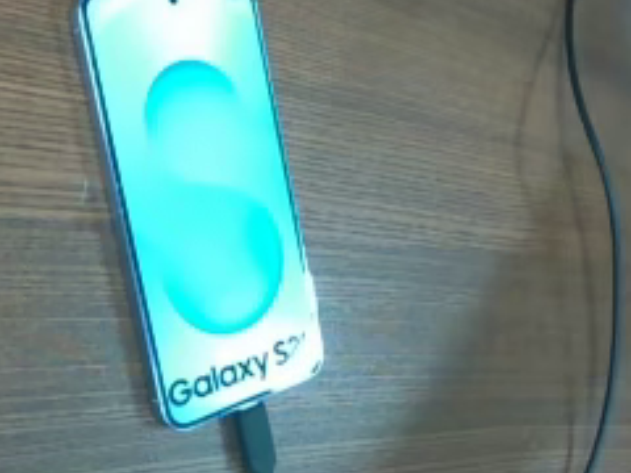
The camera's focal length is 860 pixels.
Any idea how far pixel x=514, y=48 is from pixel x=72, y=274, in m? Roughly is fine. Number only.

0.26

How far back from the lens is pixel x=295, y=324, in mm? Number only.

312

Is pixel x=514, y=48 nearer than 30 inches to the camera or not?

yep

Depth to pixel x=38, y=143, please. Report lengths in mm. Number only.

256

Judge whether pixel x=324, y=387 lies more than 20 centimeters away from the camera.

yep

